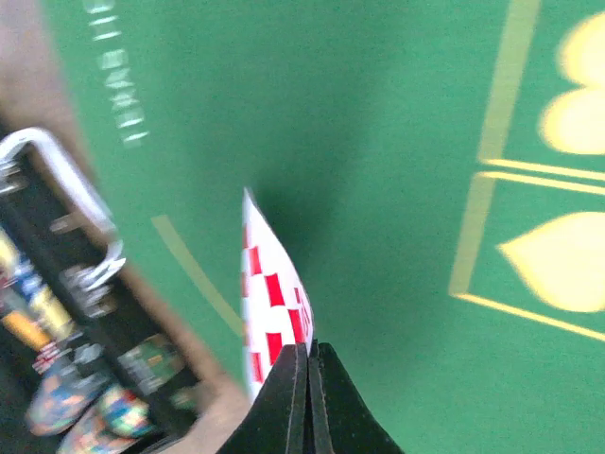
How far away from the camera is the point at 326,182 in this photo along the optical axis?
135mm

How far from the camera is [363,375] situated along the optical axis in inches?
6.27

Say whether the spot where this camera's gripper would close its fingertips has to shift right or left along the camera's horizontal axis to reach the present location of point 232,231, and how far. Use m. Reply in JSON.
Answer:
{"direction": "left", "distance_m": 0.034}

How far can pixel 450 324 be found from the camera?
12.9 centimetres

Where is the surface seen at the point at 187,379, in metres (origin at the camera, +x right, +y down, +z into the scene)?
(-0.072, 0.091, 0.224)

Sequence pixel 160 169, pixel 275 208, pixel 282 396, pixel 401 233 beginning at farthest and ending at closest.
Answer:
pixel 160 169 > pixel 275 208 > pixel 401 233 > pixel 282 396

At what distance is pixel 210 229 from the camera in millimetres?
176

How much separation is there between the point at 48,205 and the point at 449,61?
24.5 cm

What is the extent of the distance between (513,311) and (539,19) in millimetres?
82

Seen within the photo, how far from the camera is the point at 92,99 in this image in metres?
0.188

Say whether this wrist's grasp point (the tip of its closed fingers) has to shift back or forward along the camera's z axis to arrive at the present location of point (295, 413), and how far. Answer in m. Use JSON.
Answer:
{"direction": "back", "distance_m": 0.035}

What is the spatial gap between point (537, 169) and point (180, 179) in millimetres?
144

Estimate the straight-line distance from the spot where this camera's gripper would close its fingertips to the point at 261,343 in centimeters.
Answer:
4.4

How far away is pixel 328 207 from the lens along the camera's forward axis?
13.8 centimetres

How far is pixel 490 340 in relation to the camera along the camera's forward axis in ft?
0.406

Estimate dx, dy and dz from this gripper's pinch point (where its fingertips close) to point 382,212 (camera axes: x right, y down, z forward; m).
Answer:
(0.026, -0.041, 0.033)

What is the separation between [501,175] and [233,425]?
218 mm

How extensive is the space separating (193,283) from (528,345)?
0.505ft

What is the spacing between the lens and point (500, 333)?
0.121 meters

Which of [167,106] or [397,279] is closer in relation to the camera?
[397,279]

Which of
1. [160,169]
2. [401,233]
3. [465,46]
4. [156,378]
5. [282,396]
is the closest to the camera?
[282,396]

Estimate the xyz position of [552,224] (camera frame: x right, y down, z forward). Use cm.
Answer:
(6.9, -0.2, 10.2)

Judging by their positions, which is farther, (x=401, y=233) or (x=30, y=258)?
(x=30, y=258)

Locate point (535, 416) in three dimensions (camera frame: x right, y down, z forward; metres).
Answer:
(0.078, 0.063, 0.125)

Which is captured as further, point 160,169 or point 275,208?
point 160,169

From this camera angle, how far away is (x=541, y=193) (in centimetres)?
10.1

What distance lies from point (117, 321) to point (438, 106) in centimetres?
20.8
